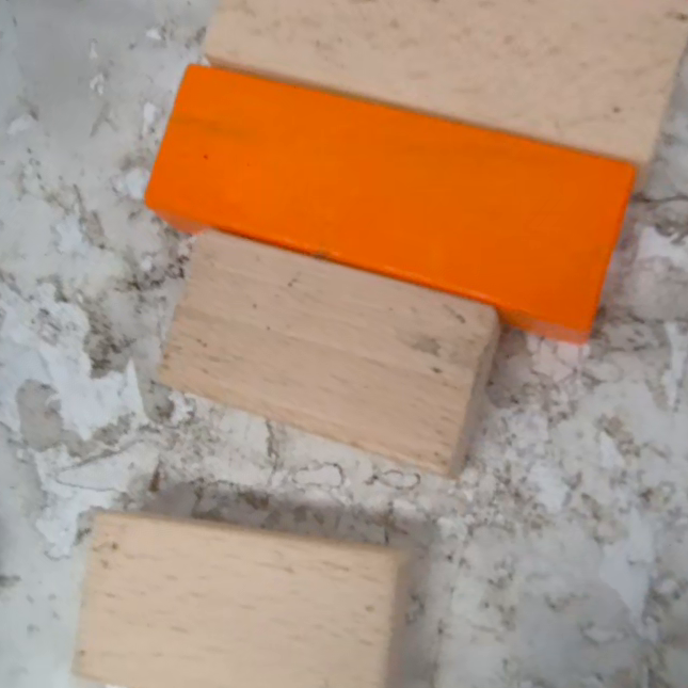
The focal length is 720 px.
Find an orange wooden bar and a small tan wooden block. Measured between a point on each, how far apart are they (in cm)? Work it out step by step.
Orange wooden bar: pixel (468, 210), depth ≈ 12.6 cm
Small tan wooden block: pixel (532, 50), depth ≈ 12.7 cm
Offset in the image plane ≈ 2.9 cm
Depth offset = 12.7 - 12.6 = 0.1 cm
Total distance = √(offset in the image plane² + depth offset²) = √(2.9² + 0.1²) = 2.9 cm
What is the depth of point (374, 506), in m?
0.14
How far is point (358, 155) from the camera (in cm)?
13.1
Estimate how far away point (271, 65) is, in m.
0.14
